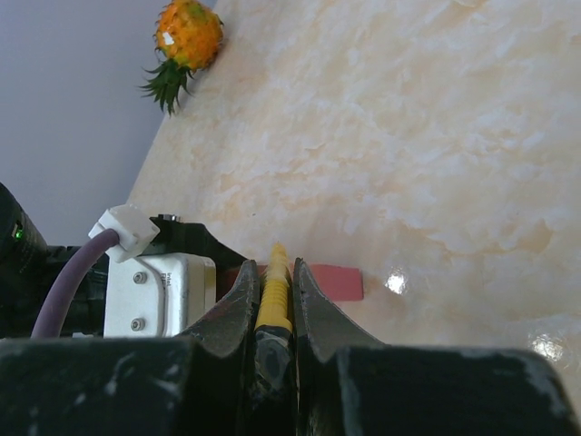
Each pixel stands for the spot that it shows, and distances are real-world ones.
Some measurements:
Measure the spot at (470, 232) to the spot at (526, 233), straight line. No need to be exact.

3 cm.

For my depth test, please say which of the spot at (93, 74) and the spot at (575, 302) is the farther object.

The spot at (93, 74).

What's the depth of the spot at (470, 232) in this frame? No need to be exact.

23 cm.

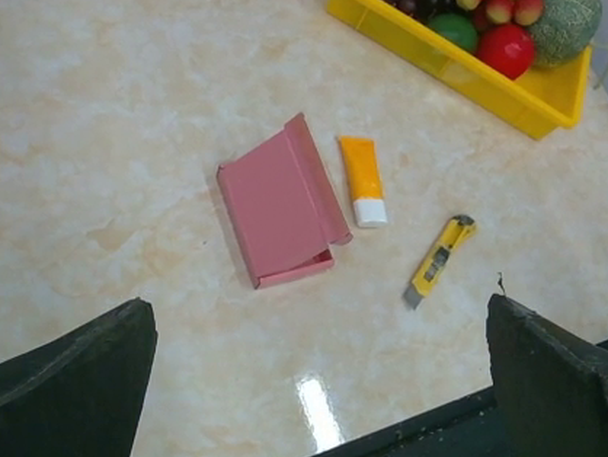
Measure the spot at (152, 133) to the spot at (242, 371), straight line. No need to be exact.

26 cm.

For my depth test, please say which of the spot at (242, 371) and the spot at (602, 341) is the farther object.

The spot at (602, 341).

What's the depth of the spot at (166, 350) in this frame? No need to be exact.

50 cm.

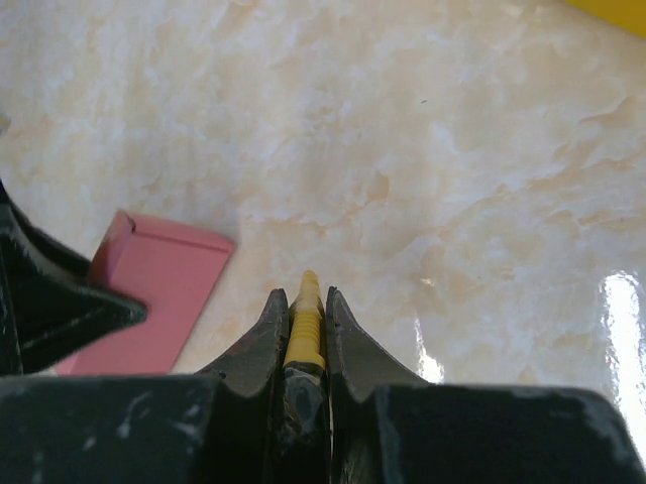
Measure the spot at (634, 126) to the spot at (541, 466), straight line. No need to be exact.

26 cm.

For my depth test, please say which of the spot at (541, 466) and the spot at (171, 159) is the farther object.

The spot at (171, 159).

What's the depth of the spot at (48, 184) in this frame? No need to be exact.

43 cm.

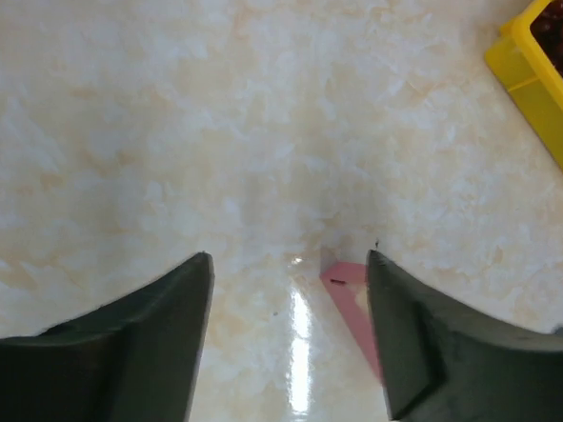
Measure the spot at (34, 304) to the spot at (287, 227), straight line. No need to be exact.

20 cm.

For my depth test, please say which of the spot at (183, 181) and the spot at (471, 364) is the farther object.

The spot at (183, 181).

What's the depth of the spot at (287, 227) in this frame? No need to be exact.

34 cm.

